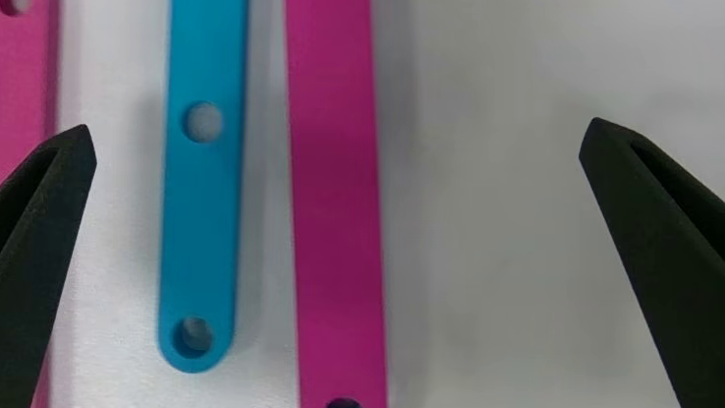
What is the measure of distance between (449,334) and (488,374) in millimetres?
13

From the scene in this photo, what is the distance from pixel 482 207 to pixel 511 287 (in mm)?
20

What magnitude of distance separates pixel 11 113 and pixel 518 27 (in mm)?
124

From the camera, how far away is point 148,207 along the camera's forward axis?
15.3cm

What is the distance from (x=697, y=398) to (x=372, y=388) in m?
0.066

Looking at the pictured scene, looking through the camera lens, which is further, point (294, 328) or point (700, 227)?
point (294, 328)

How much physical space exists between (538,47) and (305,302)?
8.1 cm

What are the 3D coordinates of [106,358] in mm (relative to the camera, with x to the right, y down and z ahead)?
(-63, 38, 154)

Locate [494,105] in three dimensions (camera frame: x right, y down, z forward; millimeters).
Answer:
(31, -23, 155)

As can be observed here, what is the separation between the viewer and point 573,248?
15.6cm

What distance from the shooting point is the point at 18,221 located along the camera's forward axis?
96mm

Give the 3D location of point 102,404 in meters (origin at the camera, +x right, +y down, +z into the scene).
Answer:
(-0.064, 0.049, 0.154)

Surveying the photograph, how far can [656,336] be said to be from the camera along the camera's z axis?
0.354 feet

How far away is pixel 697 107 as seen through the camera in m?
0.157

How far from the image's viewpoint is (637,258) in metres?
0.112

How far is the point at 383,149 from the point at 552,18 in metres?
0.051

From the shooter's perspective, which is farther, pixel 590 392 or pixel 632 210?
pixel 590 392

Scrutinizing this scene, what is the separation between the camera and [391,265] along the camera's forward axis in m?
0.155

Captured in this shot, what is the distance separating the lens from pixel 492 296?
155 millimetres

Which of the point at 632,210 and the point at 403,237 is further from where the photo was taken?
the point at 403,237

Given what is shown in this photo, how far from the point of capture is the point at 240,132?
0.487 ft
